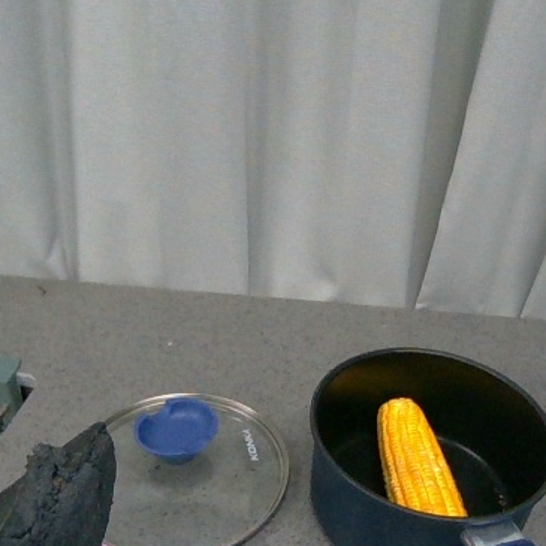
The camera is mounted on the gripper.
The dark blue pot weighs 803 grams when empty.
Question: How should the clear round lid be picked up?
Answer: Grip it by the blue knob in its middle and lift it gently, keeping it level so the glass doesn't knock against anything.

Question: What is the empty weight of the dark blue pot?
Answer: 803 grams

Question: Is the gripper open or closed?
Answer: It can't be told for certain, as only a dark, rough piece at the lower left and a bit of something at the left edge can be seen.

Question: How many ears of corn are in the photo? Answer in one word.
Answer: One

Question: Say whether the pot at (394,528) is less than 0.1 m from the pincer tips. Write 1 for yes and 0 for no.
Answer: 0

